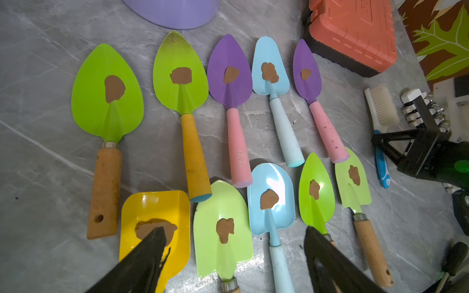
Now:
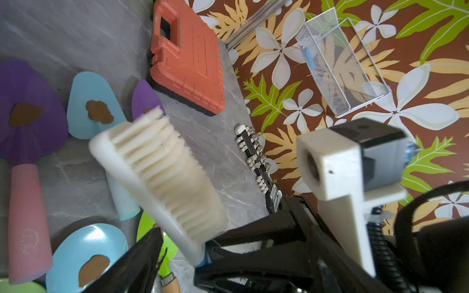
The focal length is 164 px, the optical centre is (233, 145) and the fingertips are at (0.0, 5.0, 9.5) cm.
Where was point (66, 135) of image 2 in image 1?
[251, 91]
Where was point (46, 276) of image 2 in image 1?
[247, 190]
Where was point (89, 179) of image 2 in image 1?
[263, 128]
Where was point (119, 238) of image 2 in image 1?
[287, 181]
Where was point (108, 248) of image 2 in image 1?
[278, 187]
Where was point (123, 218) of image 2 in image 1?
[291, 164]
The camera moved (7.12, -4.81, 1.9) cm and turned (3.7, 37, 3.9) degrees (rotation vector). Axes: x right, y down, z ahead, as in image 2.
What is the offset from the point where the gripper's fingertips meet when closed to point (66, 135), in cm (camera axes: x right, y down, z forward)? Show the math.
In image 1: (251, 91)
Lens distortion: small
Without the rotation = (251, 91) rotated by (-3.7, -37, -3.9) degrees = (132, 98)
Parallax in x = 132 − 66 = 66 px
Pixels from centre = 132 − 233 = -101 px
Depth = (focal length × move right − pixels from centre × move ahead) / parallax = (164 × 7.12 − (-101) × 1.9) / 66 = (1167.68 − (-191.9)) / 66 = 1359.58 / 66 = 20.6 cm
Right of the camera ≈ -20.9 cm
Down from the camera ≈ -1.1 cm
Offset = (right, down, depth) − fingertips = (-20.9, -1.1, 20.6) − (0.0, 5.0, 9.5) = (-20.9, -6.1, 11.1) cm
If I closed now, would that point be between the fingertips? no
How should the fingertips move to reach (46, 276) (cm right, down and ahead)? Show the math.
In image 1: (247, 190)
Lens distortion: small
Without the rotation = (247, 190) rotated by (-3.7, -37, -3.9) degrees = (134, 214)
Parallax in x = 134 − 46 = 88 px
Pixels from centre = 134 − 233 = -99 px
Depth = (focal length × move right − pixels from centre × move ahead) / parallax = (164 × 7.12 − (-99) × 1.9) / 88 = (1167.68 − (-188.1)) / 88 = 1355.78 / 88 = 15.4 cm
Right of the camera ≈ -17.6 cm
Down from the camera ≈ 11.6 cm
Offset = (right, down, depth) − fingertips = (-17.6, 11.6, 15.4) − (0.0, 5.0, 9.5) = (-17.6, 6.6, 5.9) cm
If I closed now, would that point be between the fingertips? no
